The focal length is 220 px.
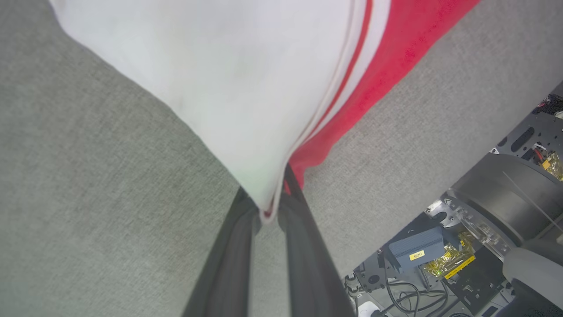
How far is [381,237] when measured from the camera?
165 millimetres

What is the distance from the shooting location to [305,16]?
0.310 ft

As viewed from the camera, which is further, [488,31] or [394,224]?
[394,224]

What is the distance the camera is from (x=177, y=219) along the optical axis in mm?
130

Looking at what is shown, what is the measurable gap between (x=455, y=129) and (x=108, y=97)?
200 mm

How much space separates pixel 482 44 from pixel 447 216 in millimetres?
493

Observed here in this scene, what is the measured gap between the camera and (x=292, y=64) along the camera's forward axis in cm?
9.9

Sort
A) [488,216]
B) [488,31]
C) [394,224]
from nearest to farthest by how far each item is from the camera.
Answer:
[488,31]
[394,224]
[488,216]

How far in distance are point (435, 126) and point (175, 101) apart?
5.90 inches

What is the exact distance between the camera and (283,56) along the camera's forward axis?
0.10 metres

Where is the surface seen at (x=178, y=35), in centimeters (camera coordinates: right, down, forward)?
(-4.5, -5.0, 9.1)

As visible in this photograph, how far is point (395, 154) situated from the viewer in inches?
5.37

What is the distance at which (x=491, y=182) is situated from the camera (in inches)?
12.34

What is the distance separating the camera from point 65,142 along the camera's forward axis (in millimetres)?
108

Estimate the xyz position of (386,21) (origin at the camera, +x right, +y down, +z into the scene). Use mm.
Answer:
(50, -62, 101)

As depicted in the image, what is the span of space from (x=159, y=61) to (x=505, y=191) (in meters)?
0.44

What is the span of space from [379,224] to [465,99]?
0.10m

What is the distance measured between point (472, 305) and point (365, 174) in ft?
2.25

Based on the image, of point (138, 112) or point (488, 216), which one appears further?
point (488, 216)

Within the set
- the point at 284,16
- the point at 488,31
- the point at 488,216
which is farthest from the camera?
the point at 488,216

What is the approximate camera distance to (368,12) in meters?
0.10

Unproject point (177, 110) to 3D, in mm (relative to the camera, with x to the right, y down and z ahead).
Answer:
(-52, -20, 105)

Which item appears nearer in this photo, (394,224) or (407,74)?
(407,74)
